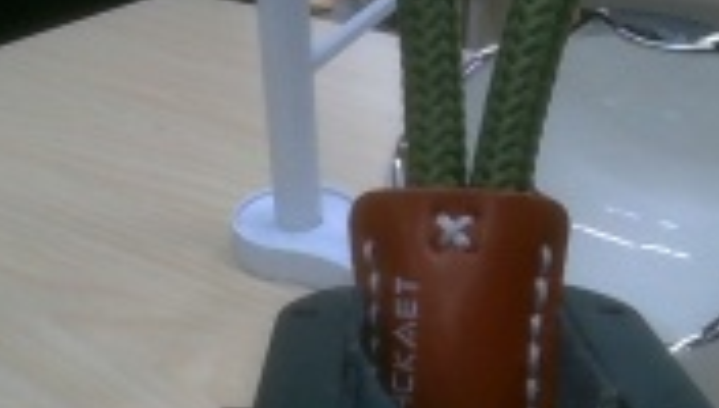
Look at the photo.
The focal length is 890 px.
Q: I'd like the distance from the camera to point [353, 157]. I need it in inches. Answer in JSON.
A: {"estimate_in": 18.4}
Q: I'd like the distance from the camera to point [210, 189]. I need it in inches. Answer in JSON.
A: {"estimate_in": 17.2}
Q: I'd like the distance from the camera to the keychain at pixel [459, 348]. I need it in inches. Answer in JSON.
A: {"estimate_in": 3.1}
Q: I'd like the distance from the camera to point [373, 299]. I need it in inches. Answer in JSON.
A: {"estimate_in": 3.2}
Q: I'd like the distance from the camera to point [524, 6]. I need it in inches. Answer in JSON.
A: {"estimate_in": 3.2}
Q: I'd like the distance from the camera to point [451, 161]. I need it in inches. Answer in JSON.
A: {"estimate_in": 3.3}
